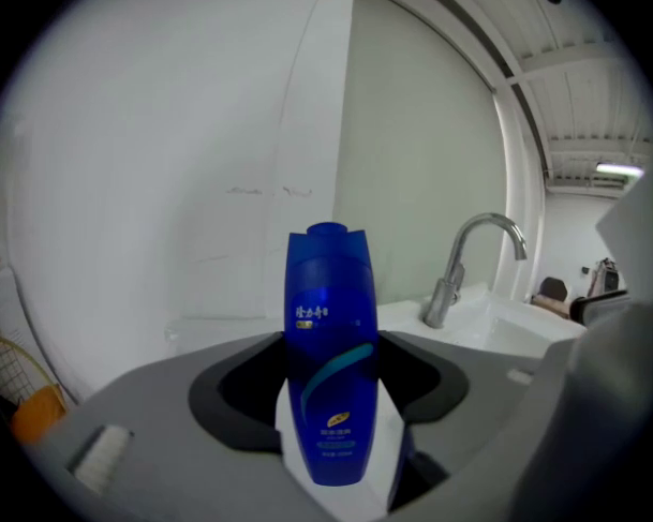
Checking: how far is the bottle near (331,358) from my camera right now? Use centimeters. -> roughly 7.2 centimeters
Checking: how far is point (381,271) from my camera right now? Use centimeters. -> roughly 47.9 centimeters
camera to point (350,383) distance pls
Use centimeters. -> roughly 6.9 centimeters
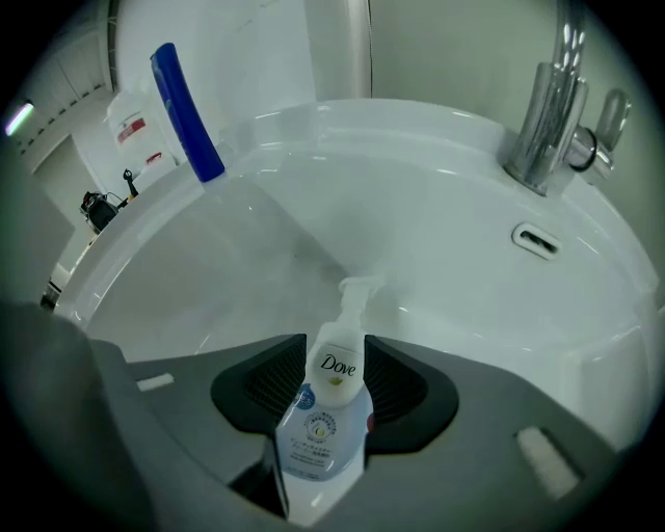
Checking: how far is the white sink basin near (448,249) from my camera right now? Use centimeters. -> roughly 11.1 centimeters
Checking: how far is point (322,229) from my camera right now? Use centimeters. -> roughly 16.2 centimeters
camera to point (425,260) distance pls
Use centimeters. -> roughly 12.3 centimeters
